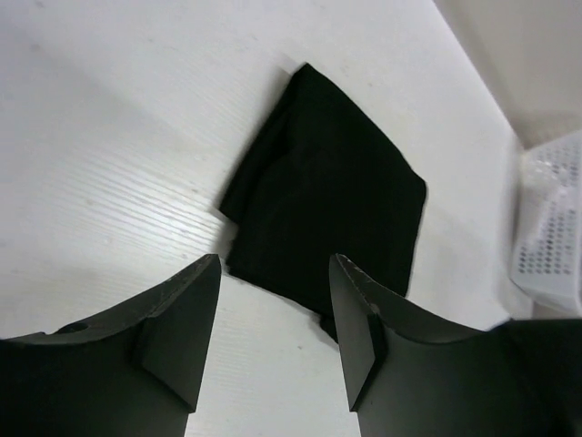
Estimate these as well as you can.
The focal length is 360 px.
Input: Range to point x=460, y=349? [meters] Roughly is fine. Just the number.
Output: 0.04
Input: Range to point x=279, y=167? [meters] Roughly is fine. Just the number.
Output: 0.29
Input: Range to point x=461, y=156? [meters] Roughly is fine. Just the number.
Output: 0.52
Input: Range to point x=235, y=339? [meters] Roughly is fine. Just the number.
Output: 0.27
